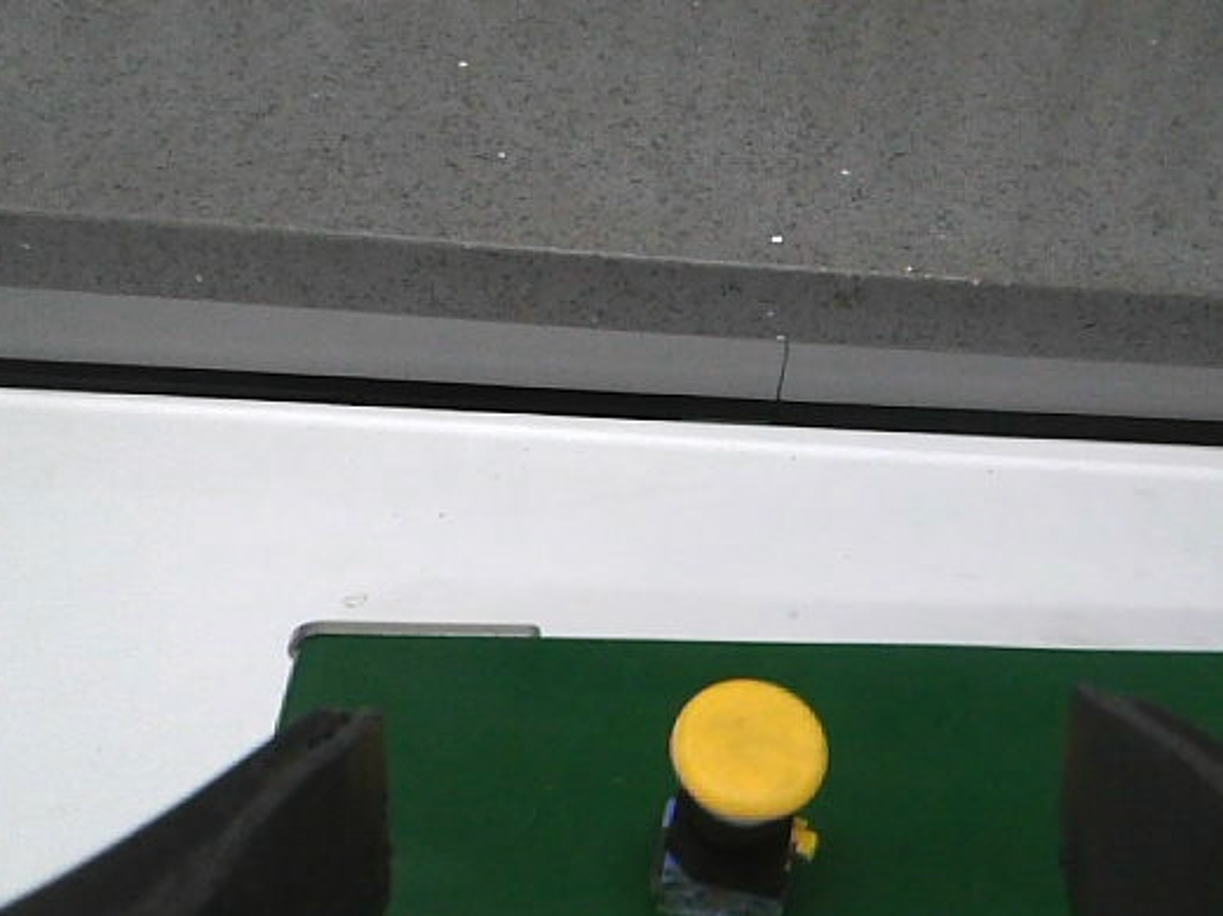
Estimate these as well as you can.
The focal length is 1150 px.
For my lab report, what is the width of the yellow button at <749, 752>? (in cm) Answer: 3.5
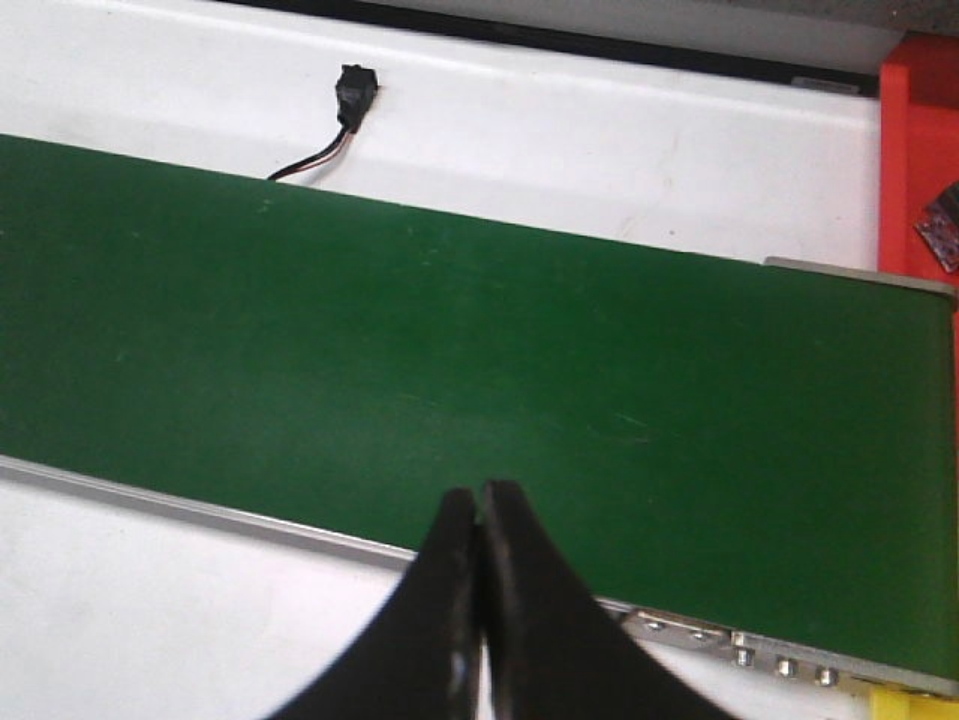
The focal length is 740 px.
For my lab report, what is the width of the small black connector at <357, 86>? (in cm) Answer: 2.1
